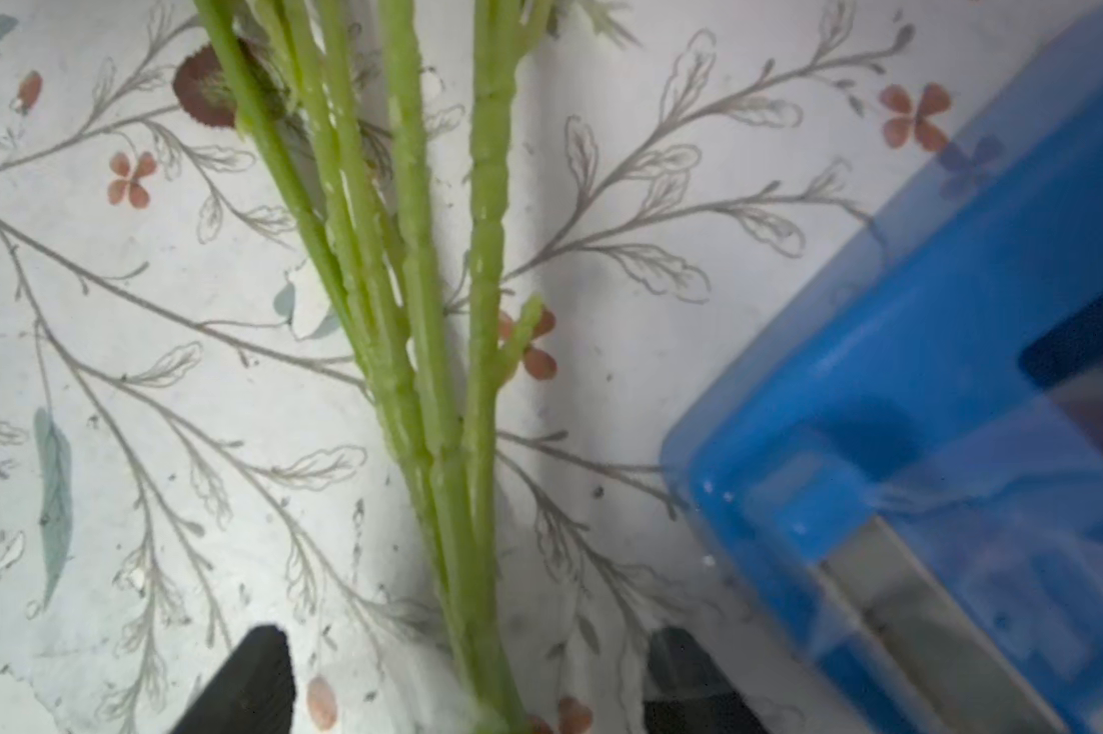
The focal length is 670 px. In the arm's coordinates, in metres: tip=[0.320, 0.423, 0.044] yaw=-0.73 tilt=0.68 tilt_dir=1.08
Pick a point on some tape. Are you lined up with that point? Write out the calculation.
Tape: at (973, 366)
Going straight down, the gripper lands at: (481, 654)
Error right in the image: about 0.063 m
Error up in the image: about 0.039 m
Image right, in the arm's axes = (cos(yaw), sin(yaw)) = (cos(-0.73), sin(-0.73)) = (0.745, -0.667)
Image up, in the arm's axes = (-sin(yaw), cos(yaw)) = (0.667, 0.745)
Move = error right * image right + error up * image up = 0.063 * (0.745, -0.667) + 0.039 * (0.667, 0.745) = (0.073, -0.013) m
Target = tip + move = (0.320, 0.423) + (0.073, -0.013) = (0.393, 0.410) m
Distance to move = sqrt(0.073^2 + (-0.013)^2) = 0.074 m
Lined up (within 0.02 m)? 0.074 >= 0.02, so no
